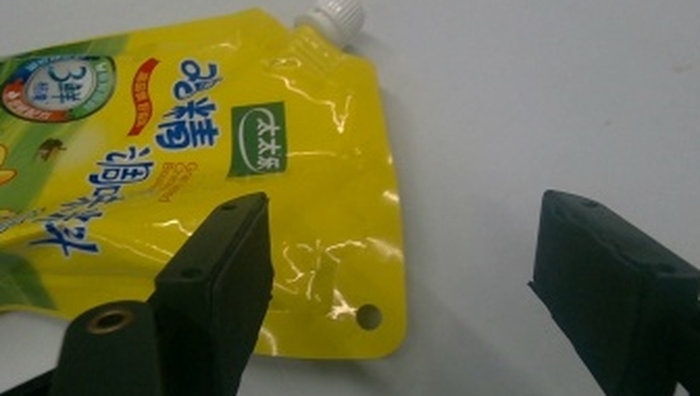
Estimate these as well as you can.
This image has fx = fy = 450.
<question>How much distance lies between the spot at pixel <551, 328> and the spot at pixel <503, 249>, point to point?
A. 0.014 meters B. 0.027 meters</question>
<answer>B.</answer>
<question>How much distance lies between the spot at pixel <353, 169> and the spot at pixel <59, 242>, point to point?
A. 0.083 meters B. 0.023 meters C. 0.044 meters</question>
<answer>A.</answer>
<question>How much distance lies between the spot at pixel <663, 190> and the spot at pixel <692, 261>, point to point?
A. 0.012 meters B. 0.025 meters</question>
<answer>B.</answer>
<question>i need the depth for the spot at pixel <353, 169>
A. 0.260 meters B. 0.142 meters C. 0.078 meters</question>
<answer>B.</answer>
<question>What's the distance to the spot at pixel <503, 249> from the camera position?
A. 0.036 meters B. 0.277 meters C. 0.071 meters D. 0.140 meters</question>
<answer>D.</answer>
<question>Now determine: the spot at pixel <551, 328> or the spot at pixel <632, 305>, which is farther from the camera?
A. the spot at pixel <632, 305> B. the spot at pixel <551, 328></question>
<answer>B.</answer>
